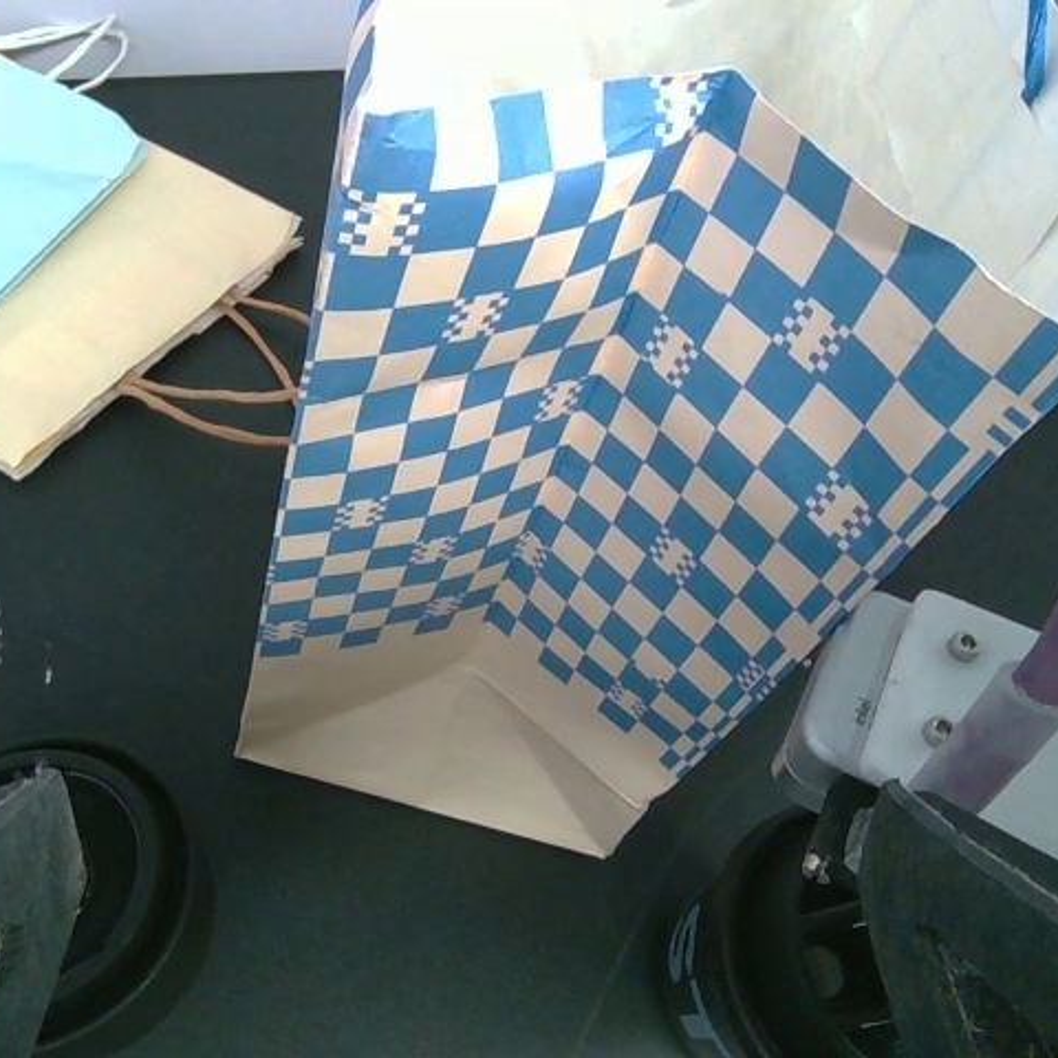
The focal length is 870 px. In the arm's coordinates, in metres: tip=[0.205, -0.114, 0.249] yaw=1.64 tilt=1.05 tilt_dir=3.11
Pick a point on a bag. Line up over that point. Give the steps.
Bag: at (702, 287)
Where the gripper would land: (343, 1017)
Offset right in the picture ≈ 0.044 m
Offset up in the picture ≈ 0.105 m
Picture right, in the arm's axes = (cos(yaw), sin(yaw)) = (cos(1.64), sin(1.64)) = (-0.069, 0.998)
Picture up, in the arm's axes = (-sin(yaw), cos(yaw)) = (-0.998, -0.069)
Move = offset right × picture right + offset up × picture up = 0.044 × (-0.069, 0.998) + 0.105 × (-0.998, -0.069) = (-0.108, 0.037) m
New position = tip + move = (0.205, -0.114) + (-0.108, 0.037) = (0.097, -0.077) m
Distance to move = √((-0.108)² + 0.037²) = 0.114 m
Lined up to begin with (within 0.02 m)? 0.114 ≥ 0.02, so no
